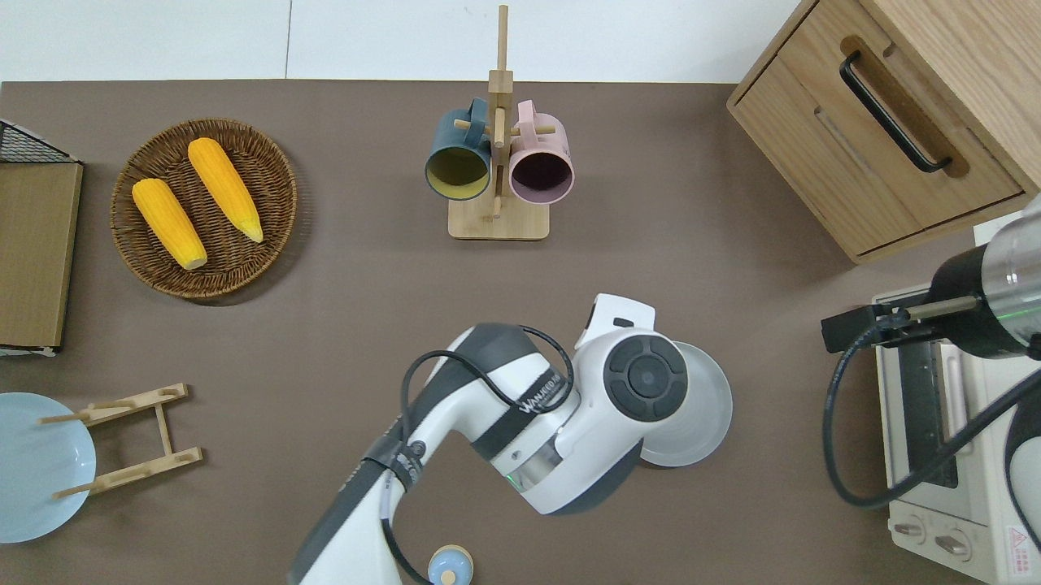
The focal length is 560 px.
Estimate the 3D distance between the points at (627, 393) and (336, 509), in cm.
22.4
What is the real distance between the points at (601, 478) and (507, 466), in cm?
7.8
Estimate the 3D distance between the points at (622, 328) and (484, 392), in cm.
19.1
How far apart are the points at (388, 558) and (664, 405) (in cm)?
22.5
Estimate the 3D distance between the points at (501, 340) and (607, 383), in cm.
9.7
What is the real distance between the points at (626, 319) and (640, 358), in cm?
15.5
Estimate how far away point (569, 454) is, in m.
0.45
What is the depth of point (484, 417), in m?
0.46
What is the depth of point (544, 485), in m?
0.46
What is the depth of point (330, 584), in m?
0.36
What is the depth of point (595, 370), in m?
0.44
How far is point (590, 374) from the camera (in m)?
0.45
